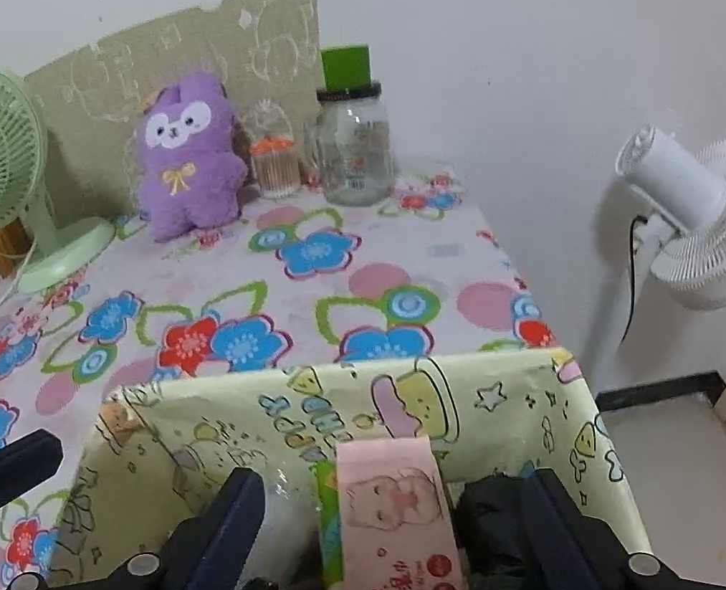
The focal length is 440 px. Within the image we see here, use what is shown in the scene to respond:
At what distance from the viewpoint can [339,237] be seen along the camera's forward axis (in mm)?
458

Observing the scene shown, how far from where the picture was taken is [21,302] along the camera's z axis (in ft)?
1.531

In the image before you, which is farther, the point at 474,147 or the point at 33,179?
the point at 474,147

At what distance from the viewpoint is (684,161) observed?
0.460 metres

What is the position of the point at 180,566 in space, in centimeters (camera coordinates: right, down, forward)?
(-3.5, 4.9, 6.6)

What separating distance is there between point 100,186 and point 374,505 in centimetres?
67.5

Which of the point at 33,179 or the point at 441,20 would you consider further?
the point at 441,20

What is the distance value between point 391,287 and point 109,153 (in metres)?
0.513

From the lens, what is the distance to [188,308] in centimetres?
38.7

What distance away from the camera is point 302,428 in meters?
0.173

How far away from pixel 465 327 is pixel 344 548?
0.219 meters

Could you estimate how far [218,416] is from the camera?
0.560ft

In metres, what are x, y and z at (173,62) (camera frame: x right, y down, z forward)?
(-0.265, -0.334, 0.519)

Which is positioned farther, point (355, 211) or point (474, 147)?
point (474, 147)

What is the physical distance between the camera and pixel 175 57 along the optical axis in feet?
1.691

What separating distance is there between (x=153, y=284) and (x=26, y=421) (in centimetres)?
19.5

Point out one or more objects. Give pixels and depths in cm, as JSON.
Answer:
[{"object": "white fan", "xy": [712, 214], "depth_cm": 46.6}, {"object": "yellow cartoon-print box", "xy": [281, 408], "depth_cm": 16.7}, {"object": "small toothpick jar", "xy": [273, 164], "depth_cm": 54.0}, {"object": "purple plush toy", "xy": [191, 156], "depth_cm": 48.7}, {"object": "green pack", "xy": [327, 515], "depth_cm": 15.1}, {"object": "pink wipes pack", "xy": [399, 529], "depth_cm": 13.8}]

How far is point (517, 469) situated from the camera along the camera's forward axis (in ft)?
0.614
